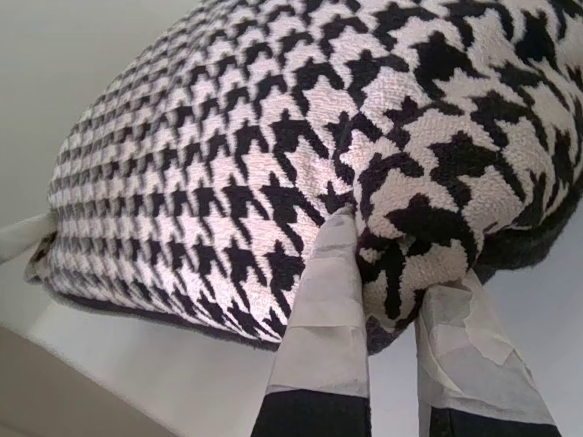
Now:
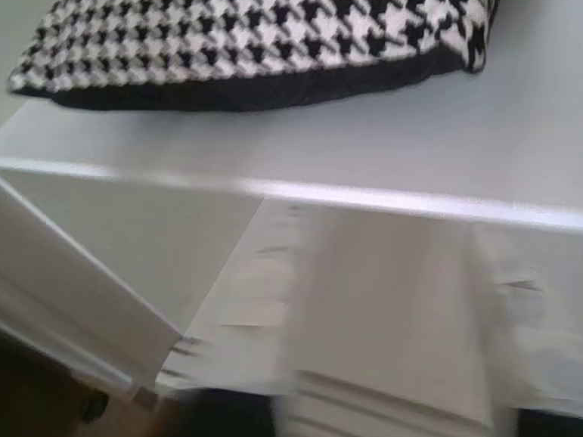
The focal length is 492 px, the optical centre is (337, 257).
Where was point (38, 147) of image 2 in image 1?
[61, 332]
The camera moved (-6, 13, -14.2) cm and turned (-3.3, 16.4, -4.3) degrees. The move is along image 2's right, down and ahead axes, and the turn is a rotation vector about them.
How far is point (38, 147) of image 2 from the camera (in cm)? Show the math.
Same point in image 1: (61, 332)
Lens distortion: small
Corrected for the turn = (61, 332) rotated by (3.3, -16.4, 4.3) degrees = (-169, 286)
Parallax in x = -169 − 38 = -207 px
Pixels from centre = -169 − 337 = -506 px
Depth = (focal length × move right − pixels from centre × move ahead) ÷ parallax = (492 × (-6) − (-506) × (-14.2)) ÷ (-207) = (-2952 − 7185.2) ÷ (-207) = -10137.2 ÷ (-207) = 49.0 cm
